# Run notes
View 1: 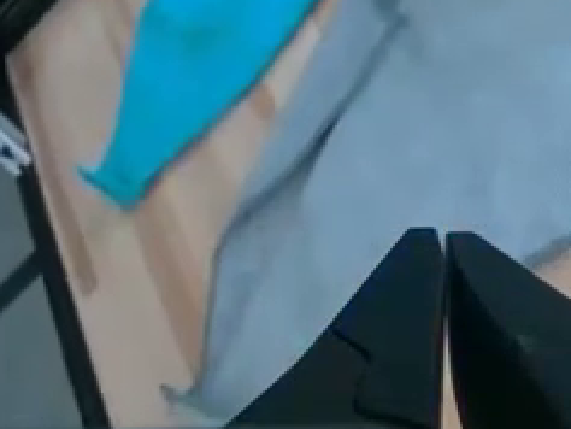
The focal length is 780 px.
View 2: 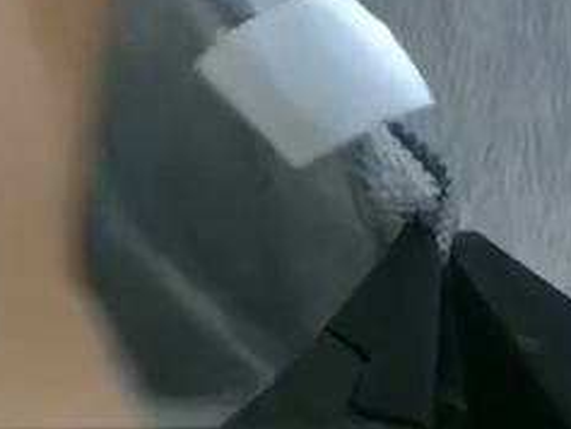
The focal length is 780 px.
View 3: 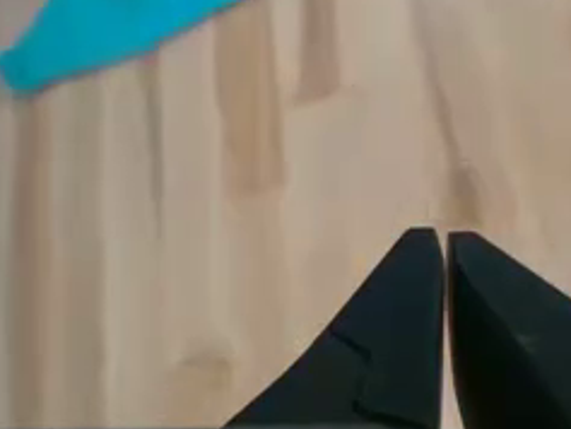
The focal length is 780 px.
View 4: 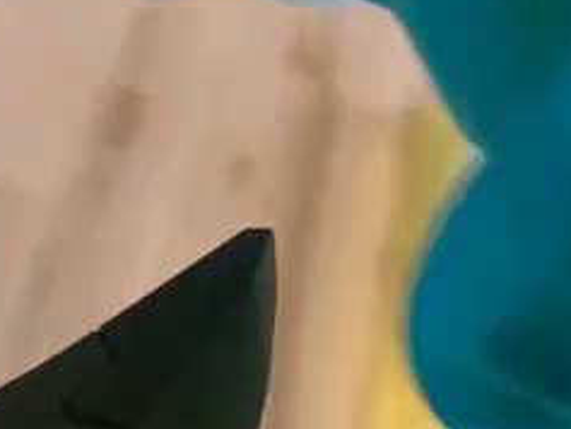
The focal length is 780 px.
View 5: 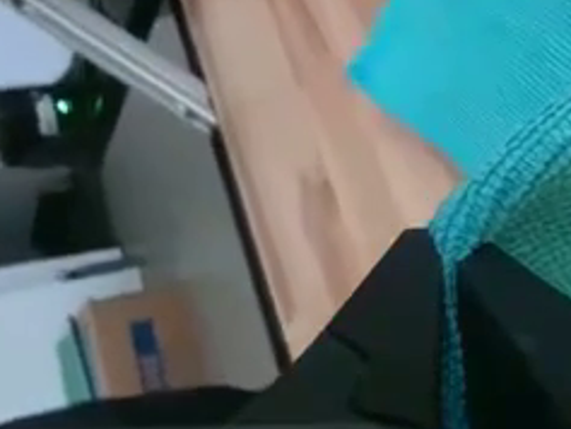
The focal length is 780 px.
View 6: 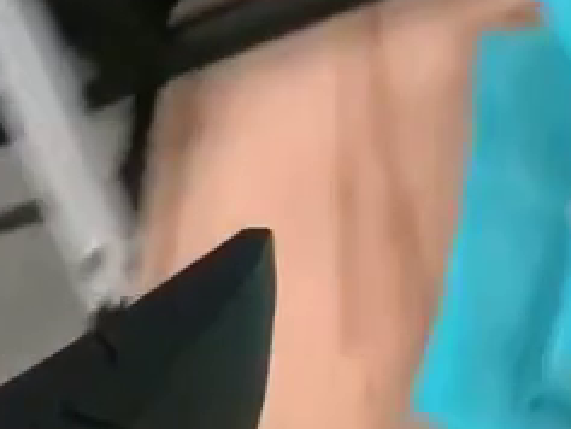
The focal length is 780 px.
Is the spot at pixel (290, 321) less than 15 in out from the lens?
yep

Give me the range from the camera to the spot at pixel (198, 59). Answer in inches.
14.7 in

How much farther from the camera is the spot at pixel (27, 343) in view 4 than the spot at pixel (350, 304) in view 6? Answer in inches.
3.3 in

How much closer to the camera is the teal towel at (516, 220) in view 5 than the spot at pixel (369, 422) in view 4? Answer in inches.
13.1 in

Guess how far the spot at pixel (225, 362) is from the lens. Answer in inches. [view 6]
3.4 in

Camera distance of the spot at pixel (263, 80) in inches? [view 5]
16.0 in

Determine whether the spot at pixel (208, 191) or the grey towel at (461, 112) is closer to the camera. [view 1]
the grey towel at (461, 112)

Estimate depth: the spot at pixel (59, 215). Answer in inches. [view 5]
147.1 in

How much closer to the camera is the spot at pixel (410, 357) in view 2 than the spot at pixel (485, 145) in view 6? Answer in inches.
7.6 in

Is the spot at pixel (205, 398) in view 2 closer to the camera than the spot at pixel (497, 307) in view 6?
yep

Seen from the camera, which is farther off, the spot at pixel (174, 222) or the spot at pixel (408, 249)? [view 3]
the spot at pixel (174, 222)

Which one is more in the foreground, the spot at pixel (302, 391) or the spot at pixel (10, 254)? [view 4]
the spot at pixel (10, 254)

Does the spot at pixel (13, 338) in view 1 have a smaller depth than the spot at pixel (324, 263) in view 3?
nope

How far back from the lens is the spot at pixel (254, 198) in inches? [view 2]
6.3 in

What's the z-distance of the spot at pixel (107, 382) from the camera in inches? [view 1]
19.3 in

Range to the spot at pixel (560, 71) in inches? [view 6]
10.1 in

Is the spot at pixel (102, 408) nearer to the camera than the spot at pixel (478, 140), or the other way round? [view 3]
the spot at pixel (478, 140)

